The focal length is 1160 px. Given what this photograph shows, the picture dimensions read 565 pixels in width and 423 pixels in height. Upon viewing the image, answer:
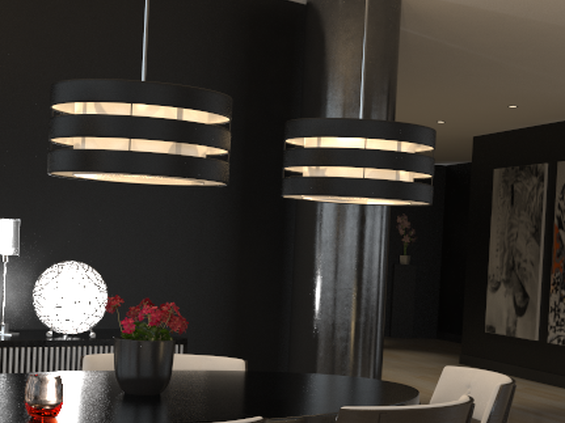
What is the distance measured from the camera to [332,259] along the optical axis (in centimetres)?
649

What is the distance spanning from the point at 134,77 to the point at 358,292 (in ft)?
5.56

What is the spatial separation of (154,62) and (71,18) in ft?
1.73

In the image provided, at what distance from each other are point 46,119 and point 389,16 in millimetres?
2006

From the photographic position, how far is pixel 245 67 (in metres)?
6.84

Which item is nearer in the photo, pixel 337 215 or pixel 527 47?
pixel 337 215

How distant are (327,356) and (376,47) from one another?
1.76m

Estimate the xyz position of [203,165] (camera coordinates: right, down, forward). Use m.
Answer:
(-0.22, -0.13, 3.37)

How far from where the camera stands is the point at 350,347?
648 cm

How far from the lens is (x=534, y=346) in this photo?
39.6 feet

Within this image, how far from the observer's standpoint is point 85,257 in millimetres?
6172

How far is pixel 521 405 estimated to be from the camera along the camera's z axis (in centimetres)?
989

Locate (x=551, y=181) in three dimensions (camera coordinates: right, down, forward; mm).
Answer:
(2810, -316, 11991)

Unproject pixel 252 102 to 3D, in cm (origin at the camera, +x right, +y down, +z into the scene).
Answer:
(-17, -63, 687)

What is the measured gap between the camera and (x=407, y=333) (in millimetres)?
17734

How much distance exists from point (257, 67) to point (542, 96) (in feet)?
13.7

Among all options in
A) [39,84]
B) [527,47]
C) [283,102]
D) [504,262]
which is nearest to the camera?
[39,84]

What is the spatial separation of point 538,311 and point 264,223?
5889 mm

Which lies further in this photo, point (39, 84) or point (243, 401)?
point (39, 84)

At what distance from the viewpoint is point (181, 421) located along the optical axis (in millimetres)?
2997

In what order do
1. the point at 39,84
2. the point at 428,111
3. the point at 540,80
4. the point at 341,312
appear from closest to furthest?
the point at 39,84 → the point at 341,312 → the point at 540,80 → the point at 428,111

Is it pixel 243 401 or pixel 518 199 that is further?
pixel 518 199

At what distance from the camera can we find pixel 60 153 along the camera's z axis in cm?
337
